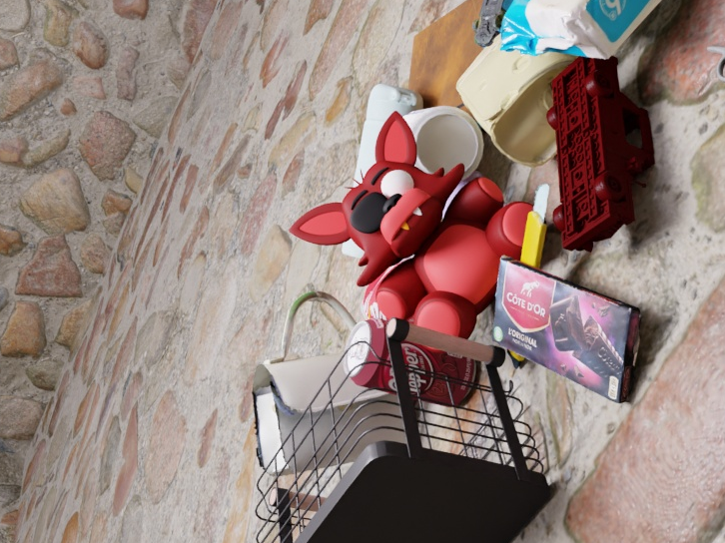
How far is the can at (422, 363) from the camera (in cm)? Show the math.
Opposite edges: (347, 344), (470, 395)
Actual size across the line of sight ≈ 12.3 cm
Size in pixels = √((470 - 347)² + (395 - 344)²) = 133 px
Focal length ≈ 920 px
Depth = focal length · actual size / size in pixels = 920 · 12.3 / 133 = 85.1 cm
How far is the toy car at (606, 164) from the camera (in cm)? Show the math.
Opposite edges: (577, 58), (590, 248)
Actual size across the line of sight ≈ 15.5 cm
Size in pixels = √((590 - 577)² + (248 - 58)²) = 190 px
Depth = focal length · actual size / size in pixels = 920 · 15.5 / 190 = 75.1 cm
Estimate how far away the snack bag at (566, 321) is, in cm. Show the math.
Opposite edges: (494, 303), (635, 357)
Actual size across the line of sight ≈ 11.8 cm
Size in pixels = √((635 - 494)² + (357 - 303)²) = 151 px
Depth = focal length · actual size / size in pixels = 920 · 11.8 / 151 = 71.9 cm
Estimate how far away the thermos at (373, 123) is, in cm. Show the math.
Opposite edges: (407, 89), (341, 251)
Actual size across the line of sight ≈ 20.7 cm
Size in pixels = √((407 - 341)² + (251 - 89)²) = 175 px
Depth = focal length · actual size / size in pixels = 920 · 20.7 / 175 = 108.8 cm
